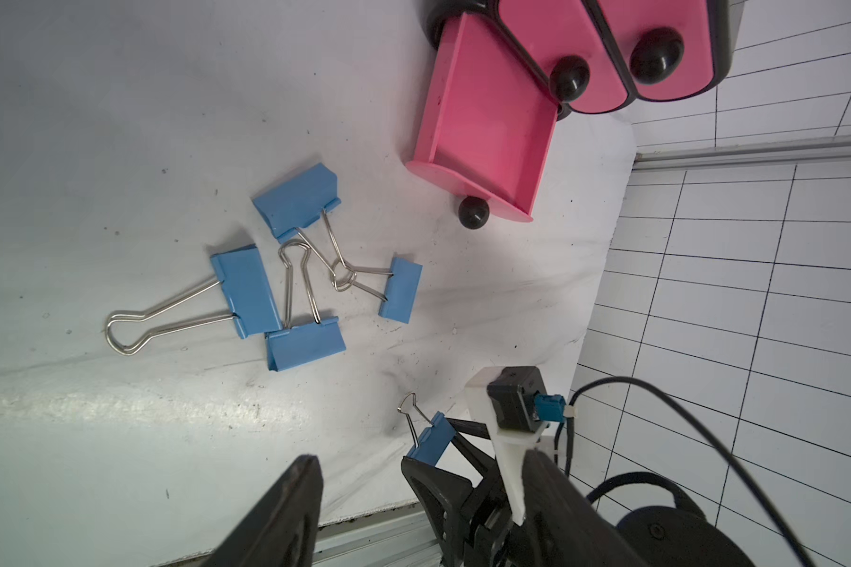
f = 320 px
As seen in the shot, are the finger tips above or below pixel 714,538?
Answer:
above
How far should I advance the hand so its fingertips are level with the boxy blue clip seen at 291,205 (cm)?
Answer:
approx. 13.5 centimeters
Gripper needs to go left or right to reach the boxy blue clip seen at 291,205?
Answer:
left
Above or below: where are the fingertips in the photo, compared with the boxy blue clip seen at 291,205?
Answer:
below
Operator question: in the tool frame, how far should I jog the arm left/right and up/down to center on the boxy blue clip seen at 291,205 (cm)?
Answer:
7.4 centimeters to the left, then 4.0 centimeters up
